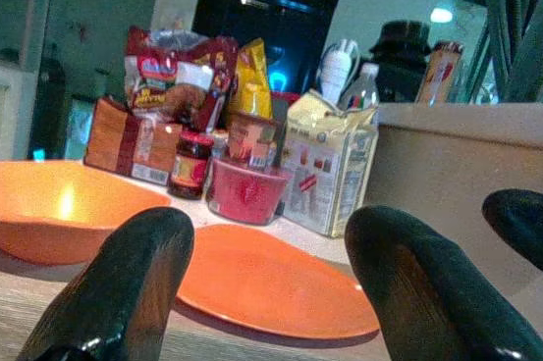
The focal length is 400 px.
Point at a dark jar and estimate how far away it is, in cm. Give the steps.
Position in the image: (186, 181)
Edges: (183, 197), (197, 133)
Apparent size = sqrt((197 - 183)^2 + (197 - 133)^2) = 66 px
Actual size: about 10.6 cm
Distance = focal length * actual size / apparent size = 400 * 10.6 / 66 = 64.2 cm
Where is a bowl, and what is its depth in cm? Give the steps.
Position in the image: (244, 195)
Edges: (210, 186), (279, 199)
Apparent size = sqrt((279 - 210)^2 + (199 - 186)^2) = 70 px
Actual size: about 10.6 cm
Distance = focal length * actual size / apparent size = 400 * 10.6 / 70 = 60.6 cm
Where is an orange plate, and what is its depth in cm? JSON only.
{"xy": [255, 282], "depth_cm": 38.3}
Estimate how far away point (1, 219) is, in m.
0.279
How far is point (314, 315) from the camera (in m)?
0.340
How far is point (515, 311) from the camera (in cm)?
6.1
